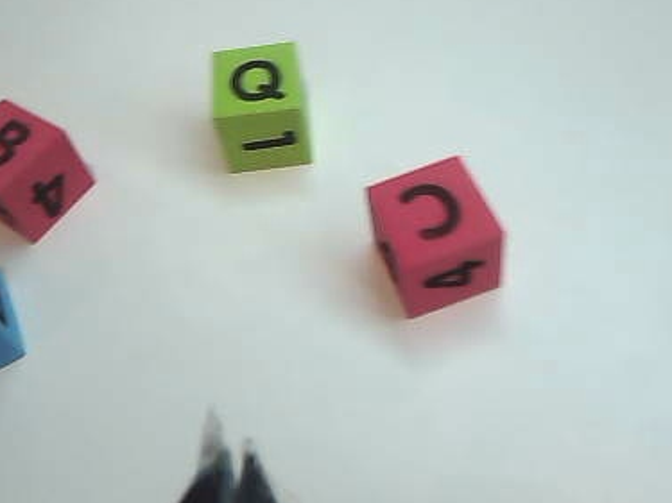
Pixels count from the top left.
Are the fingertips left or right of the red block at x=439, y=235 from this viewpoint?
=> Left.
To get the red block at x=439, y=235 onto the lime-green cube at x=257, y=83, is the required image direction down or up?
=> Up.
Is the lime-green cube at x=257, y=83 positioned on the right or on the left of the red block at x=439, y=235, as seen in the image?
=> Left.
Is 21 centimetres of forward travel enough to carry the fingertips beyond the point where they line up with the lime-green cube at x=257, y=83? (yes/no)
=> No.
